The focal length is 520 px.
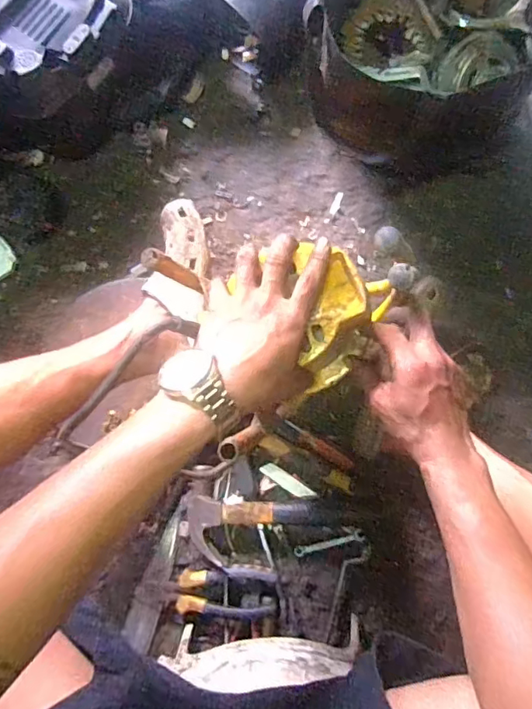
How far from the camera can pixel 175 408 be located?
0.38m

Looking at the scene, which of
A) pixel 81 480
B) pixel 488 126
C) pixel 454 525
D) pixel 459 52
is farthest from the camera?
pixel 488 126

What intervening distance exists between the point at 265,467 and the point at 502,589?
41.5cm

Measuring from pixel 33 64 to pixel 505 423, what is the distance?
82.9cm

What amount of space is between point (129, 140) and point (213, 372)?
2.000ft

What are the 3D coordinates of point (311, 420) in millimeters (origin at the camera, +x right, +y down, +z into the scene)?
(65, 91, 747)

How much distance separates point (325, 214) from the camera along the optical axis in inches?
33.02

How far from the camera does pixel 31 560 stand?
0.34 meters

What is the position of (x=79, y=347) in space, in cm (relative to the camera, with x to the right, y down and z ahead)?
(-22.5, -1.1, 65.5)

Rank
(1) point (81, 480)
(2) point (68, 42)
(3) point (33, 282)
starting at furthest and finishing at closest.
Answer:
(3) point (33, 282), (2) point (68, 42), (1) point (81, 480)

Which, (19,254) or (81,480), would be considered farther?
(19,254)

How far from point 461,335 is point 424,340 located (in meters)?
0.35

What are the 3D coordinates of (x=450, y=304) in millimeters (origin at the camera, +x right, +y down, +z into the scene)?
(297, -80, 809)

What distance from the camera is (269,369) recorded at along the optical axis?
404 mm

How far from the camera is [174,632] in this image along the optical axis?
75.4 cm

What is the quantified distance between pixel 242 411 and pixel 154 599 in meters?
0.49

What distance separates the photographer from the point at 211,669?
1.979 ft

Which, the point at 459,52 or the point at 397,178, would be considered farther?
the point at 397,178

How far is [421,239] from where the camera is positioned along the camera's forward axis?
83.7 centimetres

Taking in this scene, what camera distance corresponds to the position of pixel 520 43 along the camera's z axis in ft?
2.05

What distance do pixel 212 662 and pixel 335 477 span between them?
26.1 cm

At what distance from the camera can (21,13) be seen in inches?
26.44
